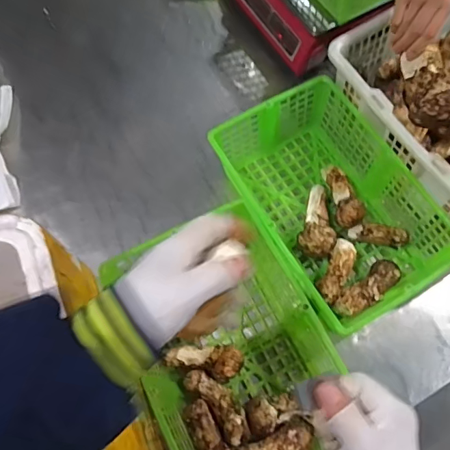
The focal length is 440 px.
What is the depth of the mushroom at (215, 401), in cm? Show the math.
Opposite edges: (192, 369), (245, 439)
Physical size: about 11.2 cm
Size in the image = sqrt((245 - 192)^2 + (439 - 369)^2) = 88 px
Distance = focal length * physical size / size in the image = 440 * 11.2 / 88 = 56.0 cm
